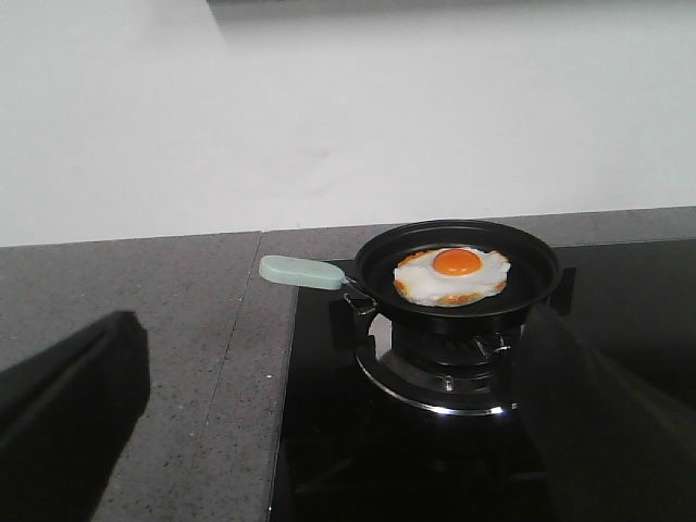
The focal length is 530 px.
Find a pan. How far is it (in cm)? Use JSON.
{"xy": [535, 266], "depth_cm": 45.5}
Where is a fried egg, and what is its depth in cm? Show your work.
Position in the image: (458, 276)
Opposite edges: (394, 276), (506, 276)
Span in pixels = 506 - 394 = 112 px
True span ≈ 9.2 cm
Depth = focal length · true span / span in pixels = 530 · 9.2 / 112 = 43.5 cm
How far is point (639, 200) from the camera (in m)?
0.72
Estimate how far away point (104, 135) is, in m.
0.66
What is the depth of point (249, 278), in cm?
61.5
